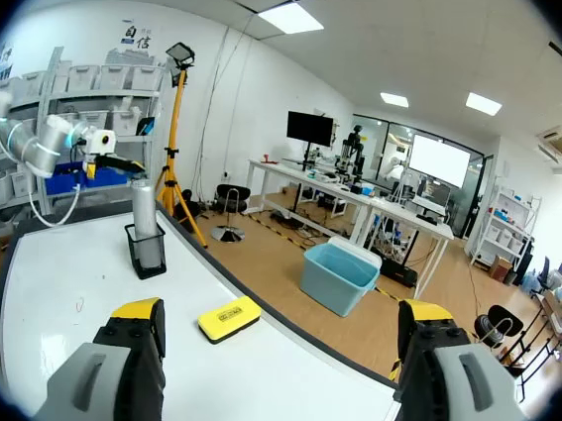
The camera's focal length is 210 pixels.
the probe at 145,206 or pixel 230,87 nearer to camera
I'd say the probe at 145,206.

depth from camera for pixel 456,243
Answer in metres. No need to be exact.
3.44 metres or so.

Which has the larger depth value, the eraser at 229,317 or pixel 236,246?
It would be pixel 236,246.

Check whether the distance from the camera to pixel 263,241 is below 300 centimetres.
Yes

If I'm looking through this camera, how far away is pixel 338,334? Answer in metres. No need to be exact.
It's roughly 1.19 metres from the lens.

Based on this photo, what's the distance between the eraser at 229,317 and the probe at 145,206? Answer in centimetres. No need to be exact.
approx 26 centimetres

